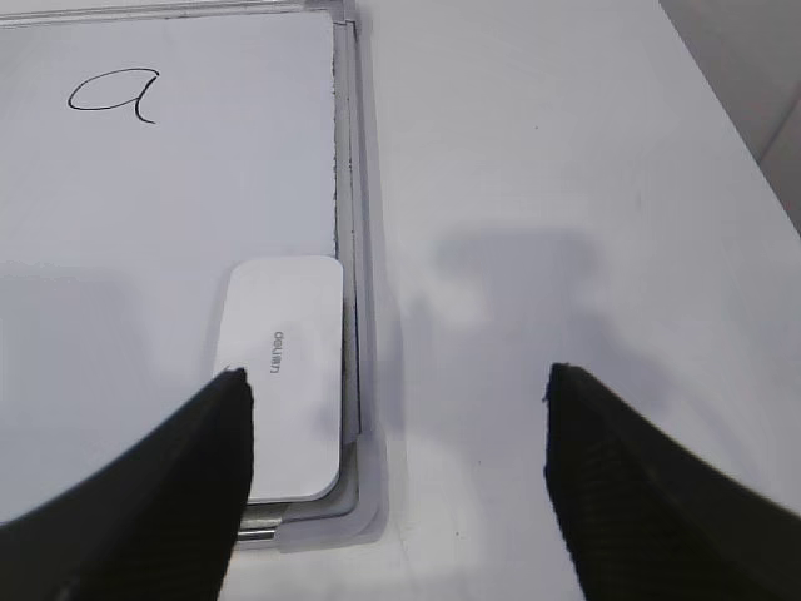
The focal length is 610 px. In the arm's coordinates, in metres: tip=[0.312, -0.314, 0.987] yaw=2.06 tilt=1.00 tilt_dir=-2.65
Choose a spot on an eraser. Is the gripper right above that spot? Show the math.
Eraser: pixel (285, 369)
Spot straight below the gripper: (391, 564)
Gap right in the image ≈ -0.049 m
Gap up in the image ≈ 0.080 m
Image right, in the arm's axes = (cos(yaw), sin(yaw)) = (cos(2.06), sin(2.06)) = (-0.470, 0.883)
Image up, in the arm's axes = (-sin(yaw), cos(yaw)) = (-0.883, -0.470)
Move = gap right · image right + gap up · image up = -0.049 · (-0.470, 0.883) + 0.080 · (-0.883, -0.470) = (-0.048, -0.081) m
New position = tip + move = (0.312, -0.314) + (-0.048, -0.081) = (0.264, -0.395) m
Distance to move = √((-0.048)² + (-0.081)²) = 0.094 m
Lined up (within 0.02 m)? 0.094 ≥ 0.02, so no
